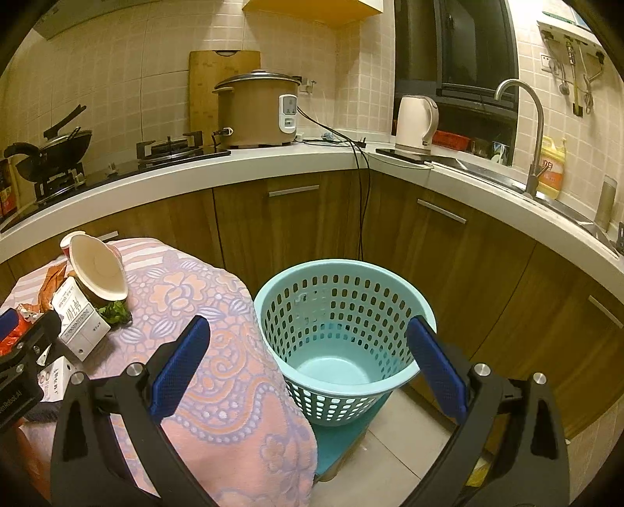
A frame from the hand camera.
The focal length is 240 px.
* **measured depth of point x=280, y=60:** 33.4 in
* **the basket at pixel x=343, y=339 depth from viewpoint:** 20.2 in
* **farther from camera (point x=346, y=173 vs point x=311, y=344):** Point x=346, y=173
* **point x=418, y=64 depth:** 36.9 in
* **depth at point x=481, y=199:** 15.9 in
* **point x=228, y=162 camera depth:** 17.7 in
